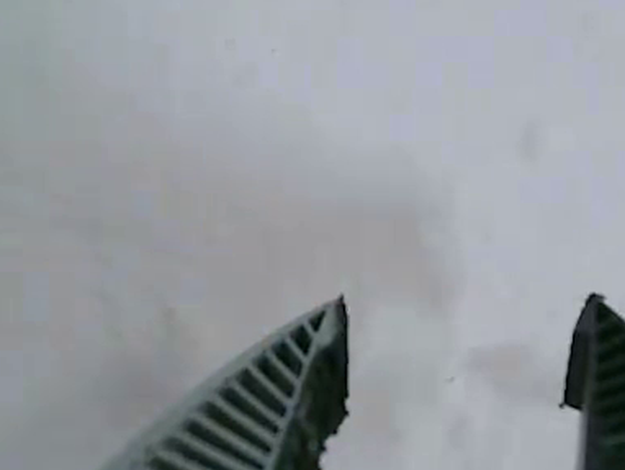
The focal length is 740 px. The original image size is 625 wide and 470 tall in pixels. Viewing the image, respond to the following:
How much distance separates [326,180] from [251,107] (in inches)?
0.91

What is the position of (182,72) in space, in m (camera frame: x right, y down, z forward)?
(-0.028, -0.035, 0.164)

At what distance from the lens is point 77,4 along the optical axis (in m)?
0.17

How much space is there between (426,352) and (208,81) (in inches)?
2.96

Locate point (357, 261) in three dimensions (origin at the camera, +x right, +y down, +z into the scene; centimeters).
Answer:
(1.0, 0.6, 15.7)

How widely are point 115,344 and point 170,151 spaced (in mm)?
41

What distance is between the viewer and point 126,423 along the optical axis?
15.5 centimetres

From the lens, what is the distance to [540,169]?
159 mm

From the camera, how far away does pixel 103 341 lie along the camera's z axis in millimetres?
157

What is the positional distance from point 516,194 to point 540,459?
5.6 centimetres

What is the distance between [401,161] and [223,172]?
1.52 inches

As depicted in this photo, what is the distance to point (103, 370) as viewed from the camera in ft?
0.51

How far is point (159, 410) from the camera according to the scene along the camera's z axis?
155 mm

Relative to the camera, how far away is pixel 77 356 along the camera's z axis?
0.16 meters

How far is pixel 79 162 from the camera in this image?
0.531 feet

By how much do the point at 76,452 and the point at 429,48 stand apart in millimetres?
112

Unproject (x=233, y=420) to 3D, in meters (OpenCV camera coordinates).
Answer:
(-0.010, 0.023, 0.096)

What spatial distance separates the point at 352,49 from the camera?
16.3 centimetres
